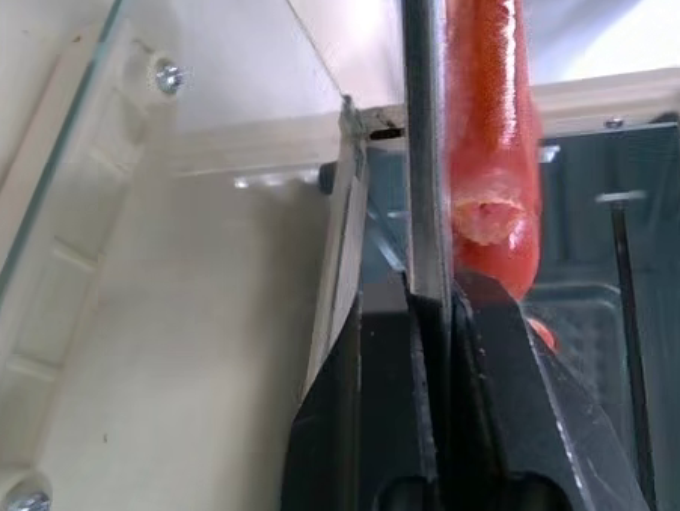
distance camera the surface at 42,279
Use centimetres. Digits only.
16.4
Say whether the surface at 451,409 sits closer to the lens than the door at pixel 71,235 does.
Yes.
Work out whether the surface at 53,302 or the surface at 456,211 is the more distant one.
surface at 53,302
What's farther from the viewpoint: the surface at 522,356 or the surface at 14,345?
surface at 14,345
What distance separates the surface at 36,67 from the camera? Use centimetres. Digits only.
16.8
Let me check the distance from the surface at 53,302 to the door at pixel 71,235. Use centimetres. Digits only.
2.0
